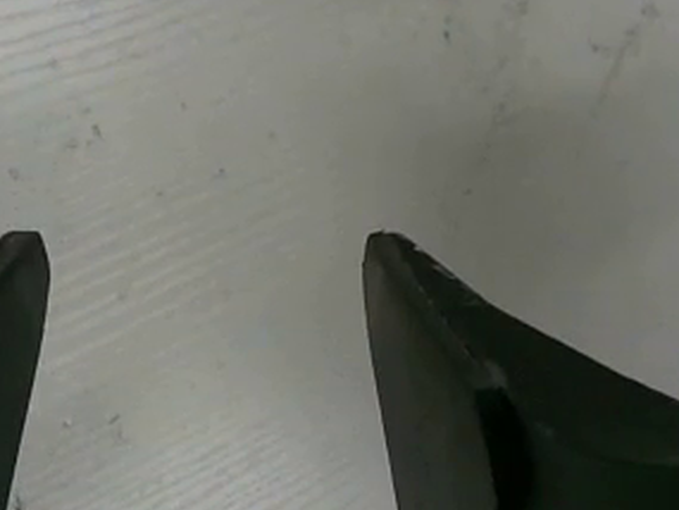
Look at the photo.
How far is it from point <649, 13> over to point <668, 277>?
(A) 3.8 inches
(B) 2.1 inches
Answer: (A) 3.8 inches
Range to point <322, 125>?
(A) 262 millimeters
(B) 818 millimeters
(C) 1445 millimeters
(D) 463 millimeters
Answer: (A) 262 millimeters
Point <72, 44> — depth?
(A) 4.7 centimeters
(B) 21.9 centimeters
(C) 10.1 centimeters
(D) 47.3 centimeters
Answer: (B) 21.9 centimeters
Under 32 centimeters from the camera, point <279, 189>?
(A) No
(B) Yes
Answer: (B) Yes
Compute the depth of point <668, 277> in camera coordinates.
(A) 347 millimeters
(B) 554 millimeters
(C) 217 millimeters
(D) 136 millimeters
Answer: (A) 347 millimeters
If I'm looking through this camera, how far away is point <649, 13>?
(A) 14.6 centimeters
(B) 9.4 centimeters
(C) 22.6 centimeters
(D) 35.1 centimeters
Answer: (D) 35.1 centimeters
